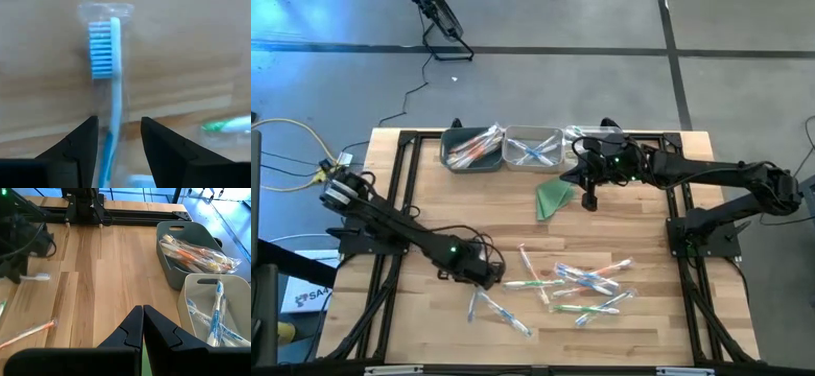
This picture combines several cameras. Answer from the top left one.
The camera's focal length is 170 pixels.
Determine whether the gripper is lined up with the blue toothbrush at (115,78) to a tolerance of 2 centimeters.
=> no
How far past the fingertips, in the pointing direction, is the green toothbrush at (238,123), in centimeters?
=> It's 2.0 centimeters.
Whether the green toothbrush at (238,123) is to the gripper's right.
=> yes
